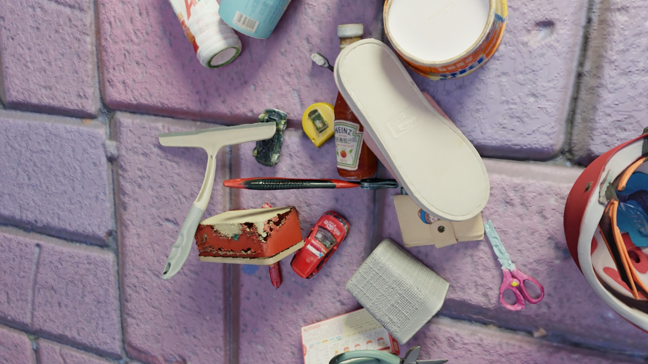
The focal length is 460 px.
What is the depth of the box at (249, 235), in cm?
70.8
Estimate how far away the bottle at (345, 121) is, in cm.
63.0
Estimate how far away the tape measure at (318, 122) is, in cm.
68.0
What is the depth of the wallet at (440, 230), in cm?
65.6
